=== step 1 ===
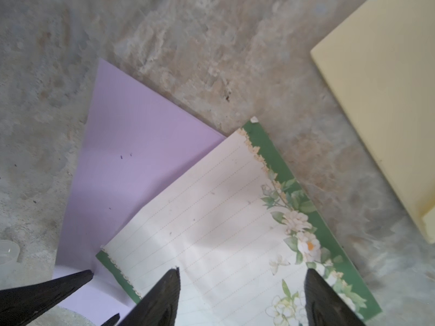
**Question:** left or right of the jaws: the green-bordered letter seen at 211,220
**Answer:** left

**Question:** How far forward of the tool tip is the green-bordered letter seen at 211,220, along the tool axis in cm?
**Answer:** 2.9 cm

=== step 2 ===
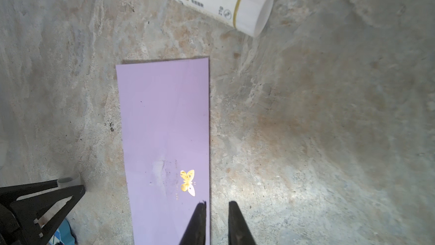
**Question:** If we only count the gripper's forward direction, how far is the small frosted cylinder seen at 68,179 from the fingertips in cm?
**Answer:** 14.6 cm

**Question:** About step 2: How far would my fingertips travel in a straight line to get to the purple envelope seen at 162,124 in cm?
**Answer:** 10.5 cm

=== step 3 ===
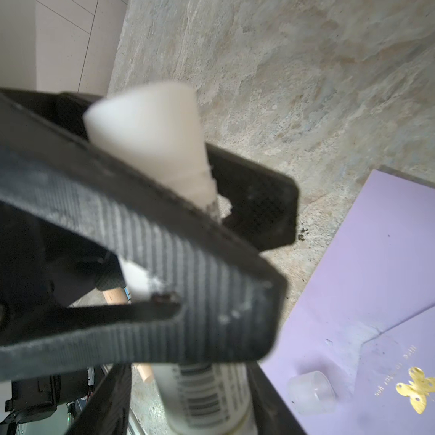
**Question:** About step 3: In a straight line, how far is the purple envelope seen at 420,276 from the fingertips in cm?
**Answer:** 18.1 cm

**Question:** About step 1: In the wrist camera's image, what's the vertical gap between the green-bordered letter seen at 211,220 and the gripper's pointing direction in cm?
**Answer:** 1.3 cm up

